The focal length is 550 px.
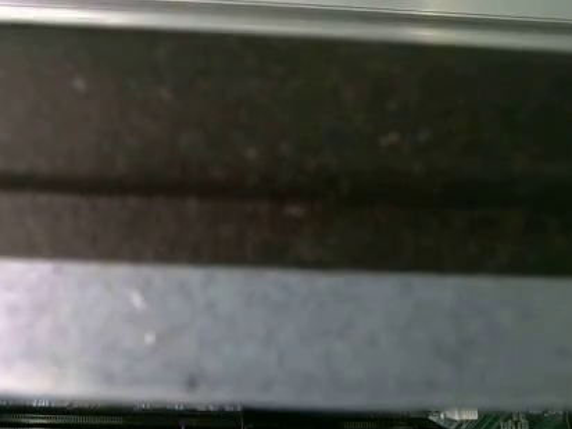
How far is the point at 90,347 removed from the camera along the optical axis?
26mm

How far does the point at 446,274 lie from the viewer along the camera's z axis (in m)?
0.029

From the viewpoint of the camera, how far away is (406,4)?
0.731 feet

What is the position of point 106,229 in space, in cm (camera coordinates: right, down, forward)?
(-1.0, 0.1, 2.9)

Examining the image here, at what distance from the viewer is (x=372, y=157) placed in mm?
31

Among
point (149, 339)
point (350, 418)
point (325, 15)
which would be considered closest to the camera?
point (149, 339)

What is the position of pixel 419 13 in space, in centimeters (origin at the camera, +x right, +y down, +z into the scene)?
(5.3, -8.1, 22.3)

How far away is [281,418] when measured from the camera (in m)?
0.173

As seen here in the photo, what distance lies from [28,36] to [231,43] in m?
0.011

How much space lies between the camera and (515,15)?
228 millimetres

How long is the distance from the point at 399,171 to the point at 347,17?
0.203 m

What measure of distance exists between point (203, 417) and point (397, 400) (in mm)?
151

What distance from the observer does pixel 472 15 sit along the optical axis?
0.226 m

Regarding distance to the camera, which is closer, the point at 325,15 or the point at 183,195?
the point at 183,195

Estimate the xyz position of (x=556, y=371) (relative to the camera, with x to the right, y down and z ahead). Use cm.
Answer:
(1.3, 0.8, 2.9)

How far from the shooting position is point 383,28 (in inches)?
8.65

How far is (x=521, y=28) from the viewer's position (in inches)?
9.00

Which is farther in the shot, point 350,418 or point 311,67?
point 350,418

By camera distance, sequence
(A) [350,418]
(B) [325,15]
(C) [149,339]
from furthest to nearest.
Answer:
1. (B) [325,15]
2. (A) [350,418]
3. (C) [149,339]

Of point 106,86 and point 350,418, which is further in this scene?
point 350,418

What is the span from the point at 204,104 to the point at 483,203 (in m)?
0.016
